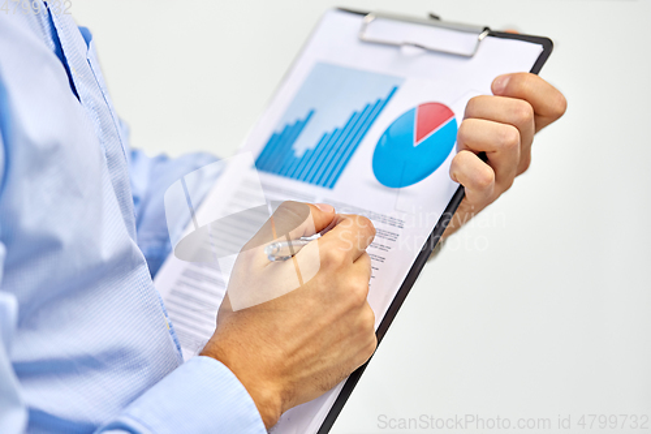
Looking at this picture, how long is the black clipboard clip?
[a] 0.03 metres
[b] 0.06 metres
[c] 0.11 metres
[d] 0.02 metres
[c] 0.11 metres
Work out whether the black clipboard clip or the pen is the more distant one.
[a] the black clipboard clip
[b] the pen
[a] the black clipboard clip
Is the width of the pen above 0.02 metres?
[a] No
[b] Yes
[a] No
